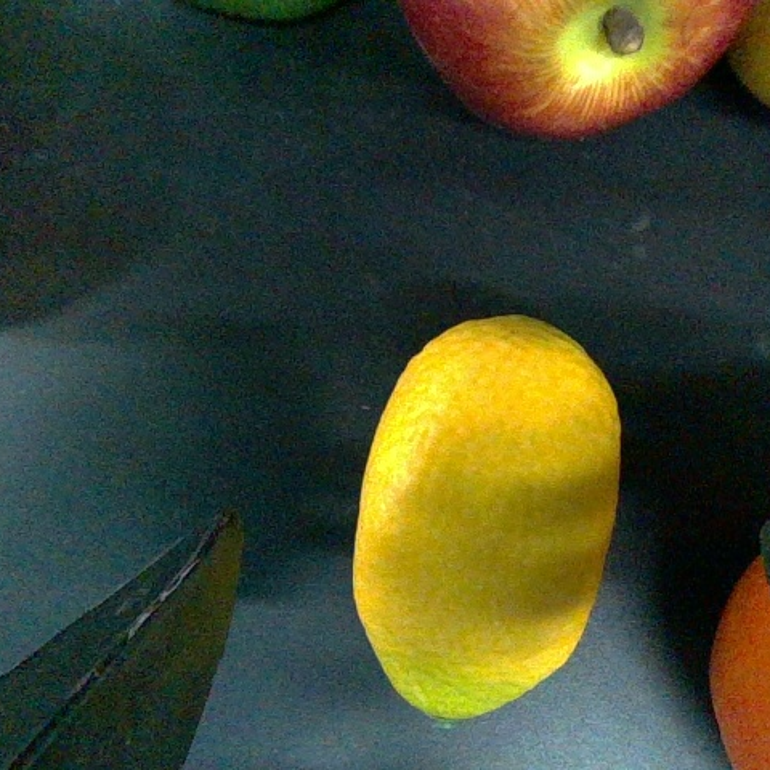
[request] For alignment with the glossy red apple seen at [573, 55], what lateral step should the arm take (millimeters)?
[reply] 18 to the right
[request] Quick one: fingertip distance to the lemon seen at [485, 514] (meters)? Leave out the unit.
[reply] 0.010
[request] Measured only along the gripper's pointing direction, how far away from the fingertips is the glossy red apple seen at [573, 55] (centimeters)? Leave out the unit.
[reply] 7.0
